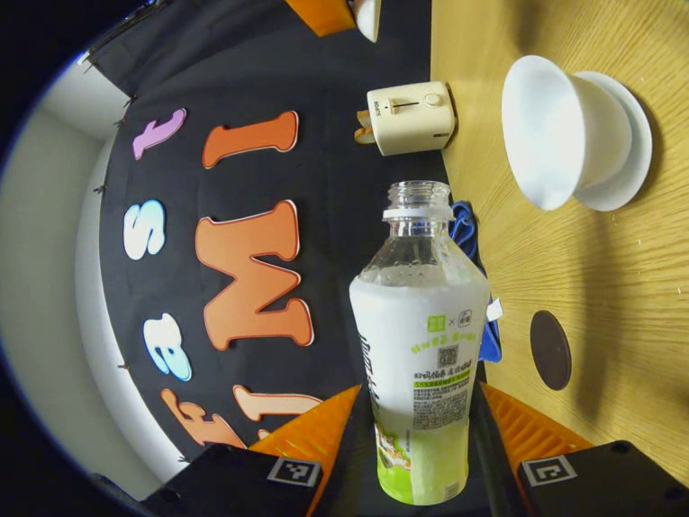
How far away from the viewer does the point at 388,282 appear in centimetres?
9.7

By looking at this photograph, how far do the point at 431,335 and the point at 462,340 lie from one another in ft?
0.04

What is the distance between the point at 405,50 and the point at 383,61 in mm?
78

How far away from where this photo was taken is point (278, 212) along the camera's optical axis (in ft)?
2.24

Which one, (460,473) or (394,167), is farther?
(394,167)

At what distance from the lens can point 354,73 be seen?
68.0 cm

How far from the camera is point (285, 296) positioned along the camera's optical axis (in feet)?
2.12

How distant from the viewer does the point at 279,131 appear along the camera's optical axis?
71.0cm

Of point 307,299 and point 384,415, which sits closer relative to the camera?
point 384,415

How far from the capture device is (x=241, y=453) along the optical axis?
73 mm

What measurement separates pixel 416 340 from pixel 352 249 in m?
0.56

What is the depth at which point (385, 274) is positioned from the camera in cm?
10.1

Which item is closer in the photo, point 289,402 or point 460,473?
point 460,473

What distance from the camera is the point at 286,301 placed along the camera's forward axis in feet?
2.12

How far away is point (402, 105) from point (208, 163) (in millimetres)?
575

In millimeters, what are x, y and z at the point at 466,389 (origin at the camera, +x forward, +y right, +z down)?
(101, 48, 63)

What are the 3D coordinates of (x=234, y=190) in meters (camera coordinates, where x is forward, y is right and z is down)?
(0.710, -0.300, -0.200)

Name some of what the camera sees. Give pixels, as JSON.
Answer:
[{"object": "uncapped water bottle", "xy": [420, 333]}, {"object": "open teacup", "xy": [552, 131]}]
